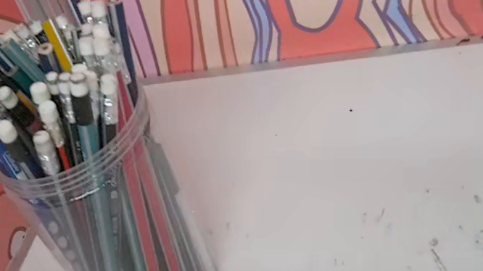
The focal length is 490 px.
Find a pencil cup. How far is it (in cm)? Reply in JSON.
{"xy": [106, 212], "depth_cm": 23.5}
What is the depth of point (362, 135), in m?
0.382
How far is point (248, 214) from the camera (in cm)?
36.5
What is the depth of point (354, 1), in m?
0.453
